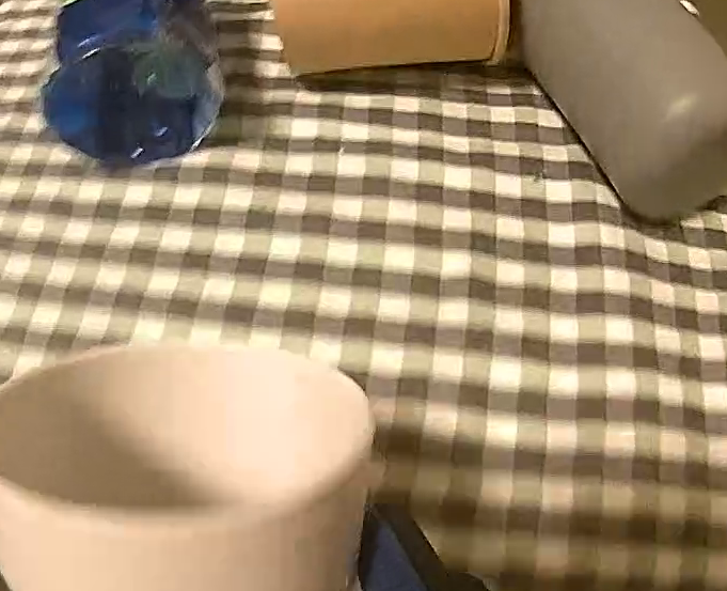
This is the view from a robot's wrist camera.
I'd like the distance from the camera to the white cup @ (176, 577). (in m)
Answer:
About 0.075m
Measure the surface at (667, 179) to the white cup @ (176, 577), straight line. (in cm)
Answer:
About 20.6cm
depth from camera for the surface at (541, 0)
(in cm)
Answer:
About 22.9cm
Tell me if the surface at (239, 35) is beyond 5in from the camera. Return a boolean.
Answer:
True
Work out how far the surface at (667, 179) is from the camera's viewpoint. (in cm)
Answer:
About 21.4cm
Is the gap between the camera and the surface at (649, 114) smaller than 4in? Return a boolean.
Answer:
False
